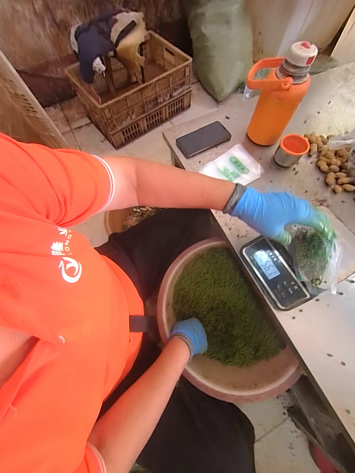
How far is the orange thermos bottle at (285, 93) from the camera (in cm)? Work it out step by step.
Opposite edges: (307, 41), (250, 140)
True span across the view: about 28.4 cm
Apparent span = sqrt((307 - 250)^2 + (140 - 41)^2) = 114 px
Focal length: about 180 px
Distance from the camera = focal length * true span / apparent span = 180 * 28.4 / 114 = 44.8 cm
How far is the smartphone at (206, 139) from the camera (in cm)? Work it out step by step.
Opposite edges: (179, 150), (226, 129)
True span across the view: about 15.1 cm
Apparent span = sqrt((226 - 179)^2 + (150 - 129)^2) = 51 px
Distance from the camera = focal length * true span / apparent span = 180 * 15.1 / 51 = 53.3 cm
